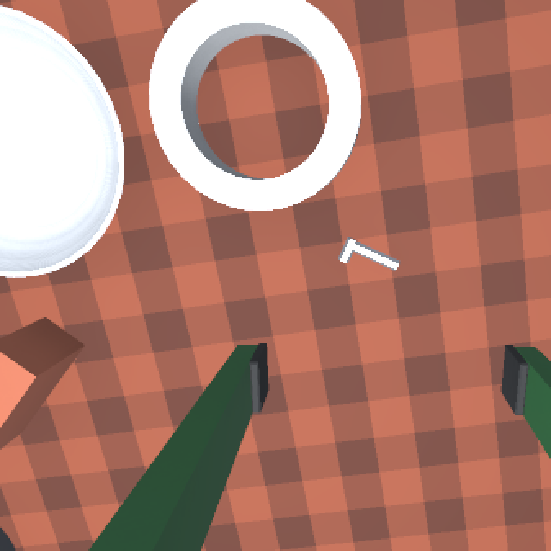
(1) Tell me the sideways distance I'd have to cover to line up with the bowl at column 15, row 143. In millimetres, please. Leave out the unit. Positive means right.
Solution: -202
(2) After going 40 mm forward, am I still short of the block at column 2, row 394? Return a boolean.
Solution: True
(3) Tell me whether the block at column 2, row 394 is left or right of the end effector.
Solution: left
(4) In the image from the wrist camera, what shift lines the gripper up on the hex key at column 367, row 252, in millimetres? Leave out the unit. Count right and down as positive.
Solution: (-2, -7)
(5) Is it a move to the right to line the TCP up with the roll of tape at column 188, row 69? Return a boolean.
Solution: False
(6) Sideways, where's pixel column 414, row 10 compared to the fingertips, in millimetres? Leave out the unit. Use signs: + is right.
Solution: +22
(7) Report the horizontal and vertical correction that brings the gripper in line with pixel column 304, row 92. In millimetres, please. Leave out the unit. Use signs: + is right and down.
Solution: (-37, -95)
